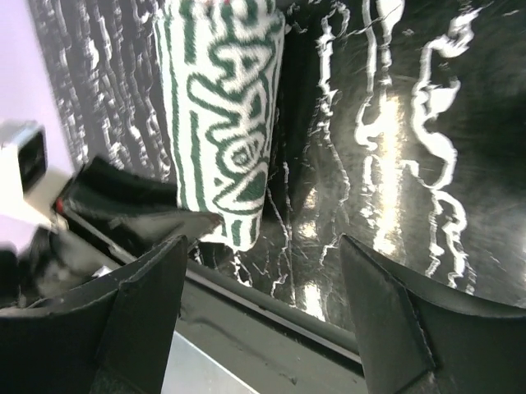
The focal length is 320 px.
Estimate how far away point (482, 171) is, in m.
0.184
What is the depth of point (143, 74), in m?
0.394
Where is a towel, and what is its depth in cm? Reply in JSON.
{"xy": [219, 47], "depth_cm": 19.6}
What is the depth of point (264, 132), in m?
0.240
